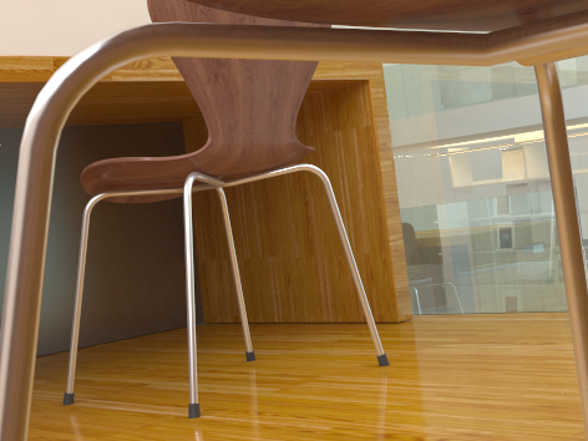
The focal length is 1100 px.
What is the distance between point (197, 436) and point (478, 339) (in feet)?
2.53

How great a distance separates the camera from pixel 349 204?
260 centimetres

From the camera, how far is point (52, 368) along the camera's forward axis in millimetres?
2465

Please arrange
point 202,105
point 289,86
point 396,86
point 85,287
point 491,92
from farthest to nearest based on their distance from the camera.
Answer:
point 85,287 → point 396,86 → point 491,92 → point 289,86 → point 202,105

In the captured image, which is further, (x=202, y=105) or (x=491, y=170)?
(x=491, y=170)

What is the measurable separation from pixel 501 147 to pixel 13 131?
118cm

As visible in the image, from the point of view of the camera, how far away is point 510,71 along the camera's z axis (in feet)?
7.85

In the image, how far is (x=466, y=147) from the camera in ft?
8.17

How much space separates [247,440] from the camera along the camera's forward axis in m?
1.44

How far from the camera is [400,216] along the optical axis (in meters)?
2.55

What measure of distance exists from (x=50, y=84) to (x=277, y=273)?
2453 millimetres

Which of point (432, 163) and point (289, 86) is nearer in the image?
point (289, 86)

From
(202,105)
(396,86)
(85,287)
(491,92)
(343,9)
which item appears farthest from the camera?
(85,287)

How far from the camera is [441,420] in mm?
1417

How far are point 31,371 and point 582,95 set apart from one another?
2053mm

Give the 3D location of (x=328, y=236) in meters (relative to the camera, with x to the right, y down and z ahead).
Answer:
(0.08, 0.04, 2.66)

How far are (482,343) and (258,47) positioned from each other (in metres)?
1.74

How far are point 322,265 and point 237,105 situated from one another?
97 cm

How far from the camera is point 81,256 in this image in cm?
192

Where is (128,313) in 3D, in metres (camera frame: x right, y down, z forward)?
(-0.43, 0.24, 2.90)

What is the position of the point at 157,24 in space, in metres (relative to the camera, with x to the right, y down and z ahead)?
(-0.05, -0.07, 0.38)

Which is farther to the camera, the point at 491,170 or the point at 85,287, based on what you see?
the point at 85,287

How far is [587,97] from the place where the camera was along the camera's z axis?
227cm
